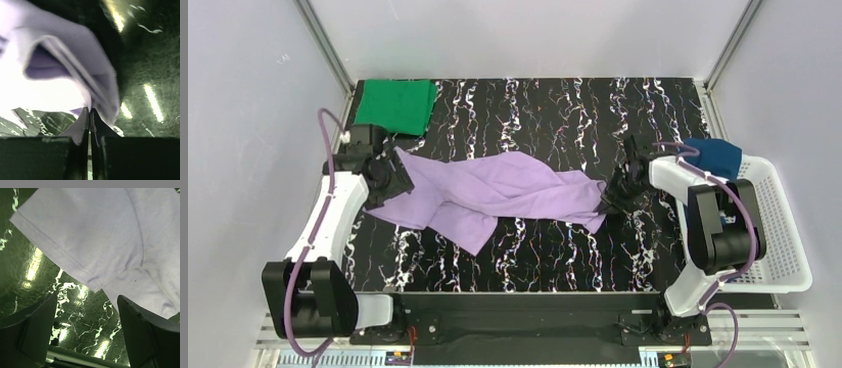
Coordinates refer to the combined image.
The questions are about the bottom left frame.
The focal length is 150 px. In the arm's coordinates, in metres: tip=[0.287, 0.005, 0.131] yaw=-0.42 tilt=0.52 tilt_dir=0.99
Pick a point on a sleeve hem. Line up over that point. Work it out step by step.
Sleeve hem: pixel (81, 268)
Going straight down, the gripper lands at: (82, 267)
Offset right in the picture ≈ 0.000 m
Offset up in the picture ≈ -0.002 m
Picture right, in the arm's axes = (cos(yaw), sin(yaw)) = (cos(-0.42), sin(-0.42)) = (0.913, -0.408)
Picture up, in the arm's axes = (-sin(yaw), cos(yaw)) = (0.408, 0.913)
Move = offset right × picture right + offset up × picture up = 0.000 × (0.913, -0.408) + (-0.002) × (0.408, 0.913) = (-0.001, -0.002) m
New position = tip + move = (0.287, 0.005) + (-0.001, -0.002) = (0.286, 0.003) m
Distance to move = √((-0.001)² + (-0.002)²) = 0.002 m
Lined up before moving (within 0.02 m)? 0.002 < 0.02, so yes
